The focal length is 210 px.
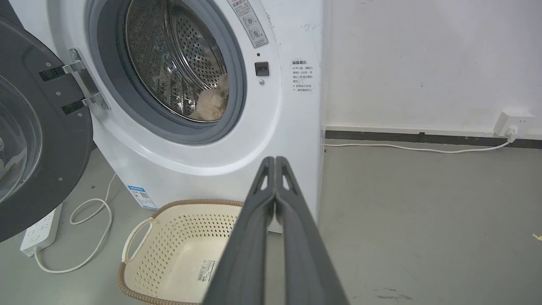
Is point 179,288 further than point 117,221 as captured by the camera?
No

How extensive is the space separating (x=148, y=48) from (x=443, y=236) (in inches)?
36.62

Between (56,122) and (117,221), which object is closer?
(56,122)

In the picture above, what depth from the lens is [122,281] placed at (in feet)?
1.339

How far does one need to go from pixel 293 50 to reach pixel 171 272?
62.1 cm

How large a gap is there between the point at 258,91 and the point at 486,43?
78.7cm

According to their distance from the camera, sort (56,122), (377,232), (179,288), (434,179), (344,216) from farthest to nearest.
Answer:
(434,179)
(344,216)
(377,232)
(179,288)
(56,122)

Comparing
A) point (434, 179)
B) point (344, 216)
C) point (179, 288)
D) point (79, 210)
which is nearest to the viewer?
point (179, 288)

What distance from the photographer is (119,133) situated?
0.528 metres

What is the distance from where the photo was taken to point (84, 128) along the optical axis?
0.459 metres

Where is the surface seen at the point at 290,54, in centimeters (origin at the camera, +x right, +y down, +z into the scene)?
(3.1, -13.7, 29.6)

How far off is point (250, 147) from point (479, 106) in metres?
0.870

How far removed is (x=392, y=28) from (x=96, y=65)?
0.834 metres

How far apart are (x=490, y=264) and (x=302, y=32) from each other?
2.302 ft

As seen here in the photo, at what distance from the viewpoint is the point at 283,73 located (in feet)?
1.030

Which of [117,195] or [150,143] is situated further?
[117,195]

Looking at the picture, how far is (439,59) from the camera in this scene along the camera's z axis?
0.678m

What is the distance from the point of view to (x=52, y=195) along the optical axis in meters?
0.447

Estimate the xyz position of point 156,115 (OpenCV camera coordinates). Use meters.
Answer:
(-0.281, -0.088, 0.520)

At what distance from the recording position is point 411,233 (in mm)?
574

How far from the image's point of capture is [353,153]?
2.862 ft

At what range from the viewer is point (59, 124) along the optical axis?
1.381 ft

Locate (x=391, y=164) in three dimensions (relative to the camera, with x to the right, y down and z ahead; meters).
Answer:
(0.474, 0.055, 0.791)
